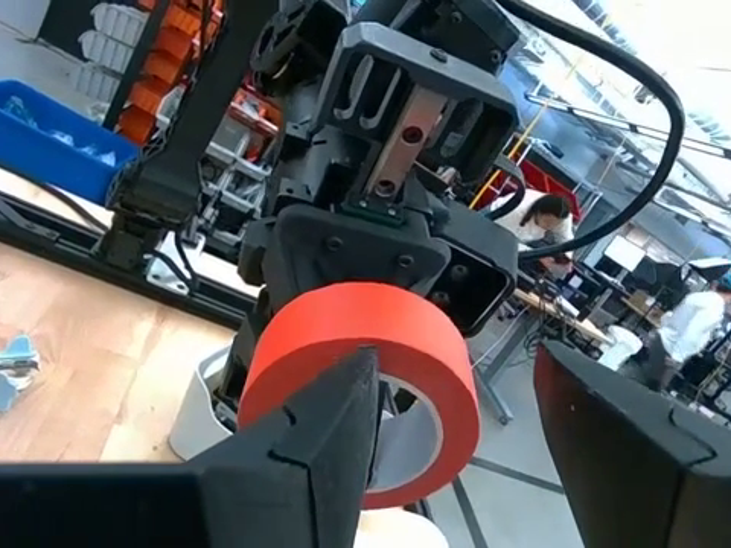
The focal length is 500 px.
**Question:** The roll at (372, 317) is how far from the spot at pixel (701, 378) in metres? Reply in plain English.
**Answer:** That's roughly 6.52 m.

**Question:** Report the point-to-point distance between the spot at pixel (681, 195) and the spot at pixel (67, 451). (Unit: metres) Reply in plain English.
**Answer:** Roughly 5.72 m in a straight line.

**Question:** Who's closer to the camera, the spot at pixel (606, 93) or the roll at (372, 317)? Reply in plain English.
**Answer:** Pretty sure it's the roll at (372, 317).

**Question:** Which of the spot at pixel (134, 497) or the spot at pixel (676, 254) is the shorter distance from the camera? Reply in plain English.
**Answer:** Closer: the spot at pixel (134, 497)

**Question:** Is the spot at pixel (582, 162) further away from the camera than the spot at pixel (67, 451)?
**Answer:** yes

**Question:** What's the depth to the spot at pixel (681, 195) in metres? Reply in plain English.
**Answer:** It's 4.82 m away.

